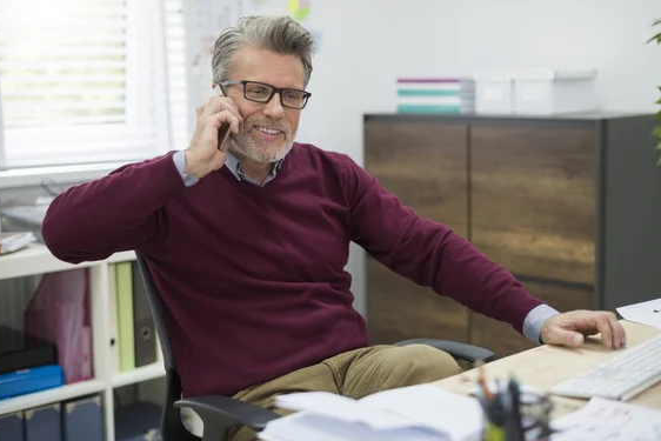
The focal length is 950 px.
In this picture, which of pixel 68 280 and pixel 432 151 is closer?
pixel 68 280

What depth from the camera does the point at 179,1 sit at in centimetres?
372

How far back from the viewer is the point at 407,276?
234 centimetres

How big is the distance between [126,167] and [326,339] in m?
0.57

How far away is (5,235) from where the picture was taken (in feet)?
9.71

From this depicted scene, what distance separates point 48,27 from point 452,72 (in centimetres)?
164

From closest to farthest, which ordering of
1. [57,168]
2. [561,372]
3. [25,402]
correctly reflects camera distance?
[561,372] → [25,402] → [57,168]

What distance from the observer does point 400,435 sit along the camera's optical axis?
4.18 feet

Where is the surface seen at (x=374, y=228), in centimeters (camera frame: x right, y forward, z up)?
(11, 230, -2)

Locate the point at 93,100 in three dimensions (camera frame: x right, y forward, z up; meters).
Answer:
(-0.90, 3.59, 0.45)

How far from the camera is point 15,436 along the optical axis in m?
2.90

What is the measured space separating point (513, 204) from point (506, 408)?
246 cm

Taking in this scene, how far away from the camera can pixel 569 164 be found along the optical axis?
3.27 metres

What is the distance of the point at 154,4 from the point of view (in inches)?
143

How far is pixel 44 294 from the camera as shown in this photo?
321cm

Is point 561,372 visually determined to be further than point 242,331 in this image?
No

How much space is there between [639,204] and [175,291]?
1946 mm

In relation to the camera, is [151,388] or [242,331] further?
[151,388]

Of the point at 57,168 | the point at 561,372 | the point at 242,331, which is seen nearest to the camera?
the point at 561,372

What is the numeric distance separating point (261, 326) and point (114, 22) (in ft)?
6.45

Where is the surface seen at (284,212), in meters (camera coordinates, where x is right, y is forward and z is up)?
(-0.11, 2.16, 0.02)

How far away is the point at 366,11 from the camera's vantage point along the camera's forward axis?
166 inches

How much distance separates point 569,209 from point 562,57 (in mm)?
726
